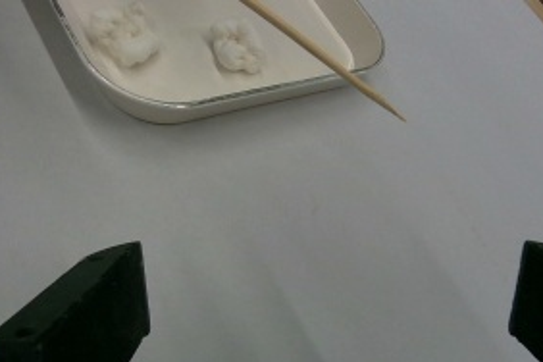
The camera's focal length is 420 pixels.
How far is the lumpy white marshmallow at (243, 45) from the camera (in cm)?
19.1
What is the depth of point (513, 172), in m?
0.241
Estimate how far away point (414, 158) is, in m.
0.214
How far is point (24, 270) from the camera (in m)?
0.124
